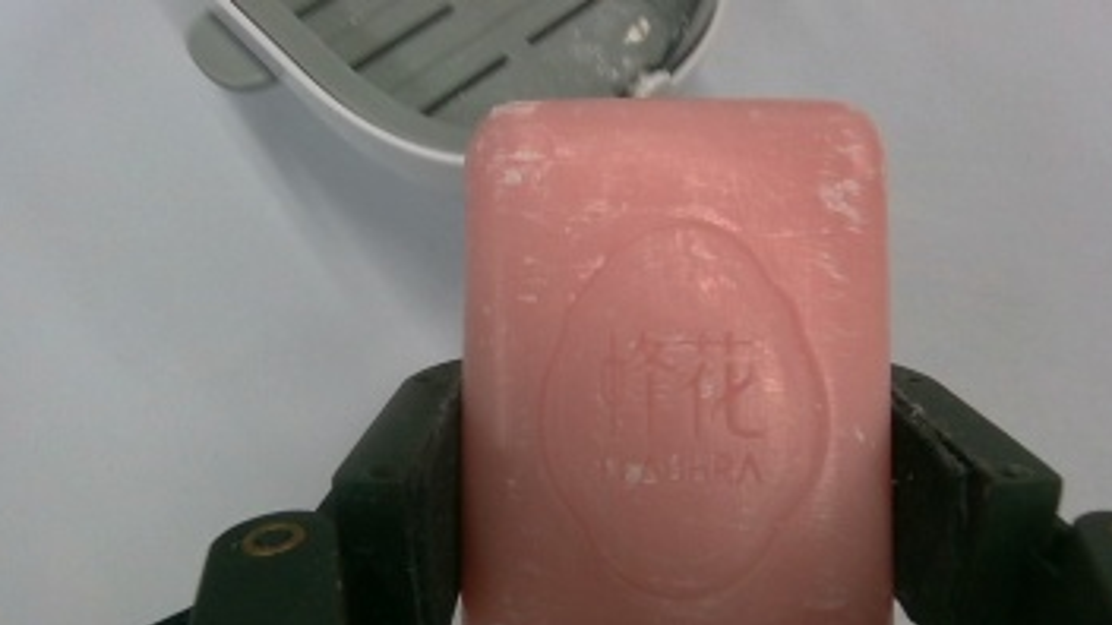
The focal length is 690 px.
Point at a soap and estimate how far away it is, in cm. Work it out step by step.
Pixel: (677, 582)
Edges: (462, 415), (889, 415)
Span in pixels = 889 - 462 = 427 px
Physical span ~ 5.1 cm
Distance from the camera = focal length * physical span / span in pixels = 690 * 5.1 / 427 = 8.2 cm
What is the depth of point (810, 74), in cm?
16.7
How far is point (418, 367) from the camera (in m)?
0.17
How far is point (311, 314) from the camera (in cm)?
16.9
